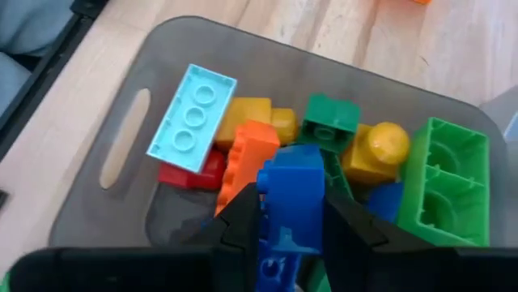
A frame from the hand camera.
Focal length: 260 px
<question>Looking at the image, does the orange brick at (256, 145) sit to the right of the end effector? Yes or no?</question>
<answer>no</answer>
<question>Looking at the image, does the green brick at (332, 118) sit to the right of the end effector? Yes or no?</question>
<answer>yes</answer>
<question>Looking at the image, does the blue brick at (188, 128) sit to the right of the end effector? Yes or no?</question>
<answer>no</answer>
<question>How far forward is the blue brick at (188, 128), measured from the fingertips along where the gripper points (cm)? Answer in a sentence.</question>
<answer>Along where the gripper points, the separation between its tips and the blue brick at (188, 128) is 5 centimetres.</answer>
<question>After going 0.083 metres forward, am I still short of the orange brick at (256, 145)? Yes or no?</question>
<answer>no</answer>
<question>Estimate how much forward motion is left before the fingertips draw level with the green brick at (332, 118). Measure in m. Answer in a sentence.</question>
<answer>Looking down the gripper's axis, the fingertips are behind the green brick at (332, 118) by 0.05 metres.</answer>
